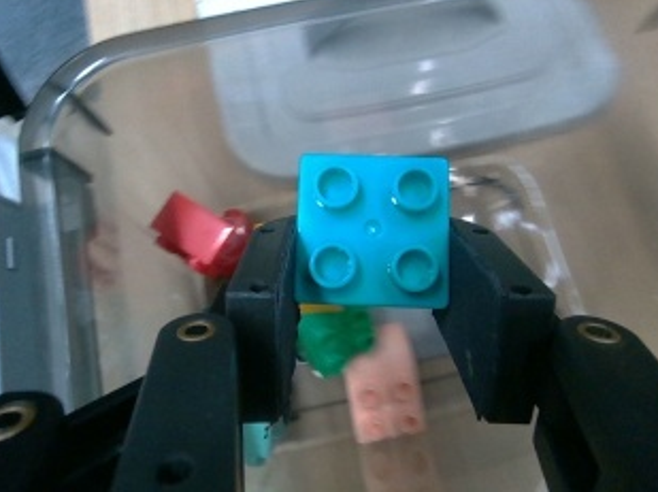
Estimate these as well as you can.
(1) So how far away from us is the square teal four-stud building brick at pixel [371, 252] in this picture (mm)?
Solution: 101 mm
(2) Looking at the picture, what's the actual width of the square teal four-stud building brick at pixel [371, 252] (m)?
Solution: 0.03 m
